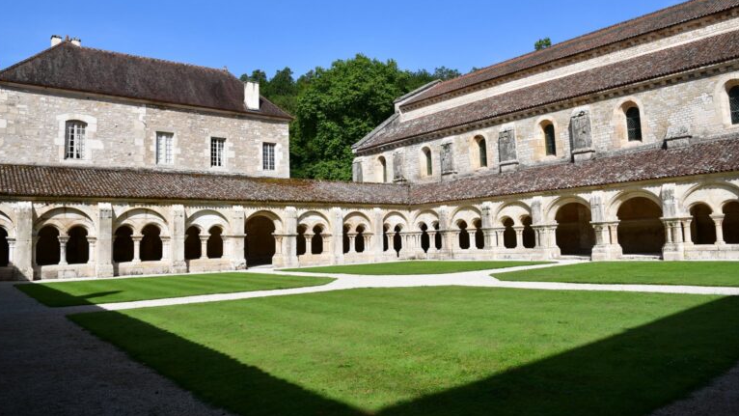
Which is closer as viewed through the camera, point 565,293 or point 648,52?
point 565,293

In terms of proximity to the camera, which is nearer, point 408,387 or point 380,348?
point 408,387

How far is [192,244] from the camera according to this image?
28.9 metres

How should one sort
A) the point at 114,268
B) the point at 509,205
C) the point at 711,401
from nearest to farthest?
1. the point at 711,401
2. the point at 114,268
3. the point at 509,205

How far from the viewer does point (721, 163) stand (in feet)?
64.8

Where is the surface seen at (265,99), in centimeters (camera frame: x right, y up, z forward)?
(-735, 767, 3716)

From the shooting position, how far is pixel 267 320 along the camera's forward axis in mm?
8924

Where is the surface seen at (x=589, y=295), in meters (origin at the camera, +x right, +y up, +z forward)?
(4.53, -1.81, 10.73)

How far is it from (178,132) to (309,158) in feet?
71.4

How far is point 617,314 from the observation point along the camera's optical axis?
8.33 m

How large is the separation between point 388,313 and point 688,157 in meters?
18.2

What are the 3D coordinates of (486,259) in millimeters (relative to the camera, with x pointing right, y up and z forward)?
(6124, -2670, 27301)

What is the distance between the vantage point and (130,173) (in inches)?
963

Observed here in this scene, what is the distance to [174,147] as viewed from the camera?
103 ft

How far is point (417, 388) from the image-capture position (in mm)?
4902

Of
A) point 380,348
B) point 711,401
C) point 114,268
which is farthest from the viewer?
point 114,268

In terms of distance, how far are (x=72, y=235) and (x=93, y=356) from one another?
72.9ft

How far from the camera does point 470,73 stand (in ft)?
132

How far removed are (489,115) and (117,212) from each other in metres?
20.8

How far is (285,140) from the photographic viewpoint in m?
36.2

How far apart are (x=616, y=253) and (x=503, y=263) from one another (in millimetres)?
4922

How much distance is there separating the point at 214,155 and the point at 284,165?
4817 mm

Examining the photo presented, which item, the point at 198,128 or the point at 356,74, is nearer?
the point at 198,128
